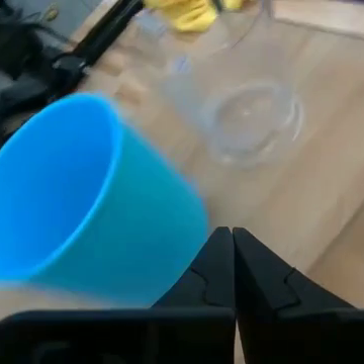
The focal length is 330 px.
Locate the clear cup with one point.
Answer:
[253,116]

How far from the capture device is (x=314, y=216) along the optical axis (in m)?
0.165

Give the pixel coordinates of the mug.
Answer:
[77,204]

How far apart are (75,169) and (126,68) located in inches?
18.95

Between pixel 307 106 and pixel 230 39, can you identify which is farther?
pixel 230 39

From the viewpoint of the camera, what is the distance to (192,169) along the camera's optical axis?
0.716 feet

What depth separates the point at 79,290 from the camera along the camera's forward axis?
136 millimetres

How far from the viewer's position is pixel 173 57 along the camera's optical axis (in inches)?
21.93

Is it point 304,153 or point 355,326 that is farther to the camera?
point 304,153

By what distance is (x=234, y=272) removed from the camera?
0.077 meters

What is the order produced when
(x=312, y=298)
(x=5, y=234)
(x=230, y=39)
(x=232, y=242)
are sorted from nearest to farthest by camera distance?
(x=312, y=298) → (x=232, y=242) → (x=5, y=234) → (x=230, y=39)

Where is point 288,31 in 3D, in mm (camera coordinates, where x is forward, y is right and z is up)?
(235, 78, 110)

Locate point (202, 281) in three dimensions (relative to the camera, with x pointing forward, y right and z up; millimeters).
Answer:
(69, 4, -21)

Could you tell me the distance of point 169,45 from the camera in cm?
58.1

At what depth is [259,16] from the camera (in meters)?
0.258

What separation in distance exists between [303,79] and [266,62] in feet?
0.114

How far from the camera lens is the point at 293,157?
18.6 cm

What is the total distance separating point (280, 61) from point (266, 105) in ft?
0.128

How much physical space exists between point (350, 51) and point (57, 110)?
178 millimetres
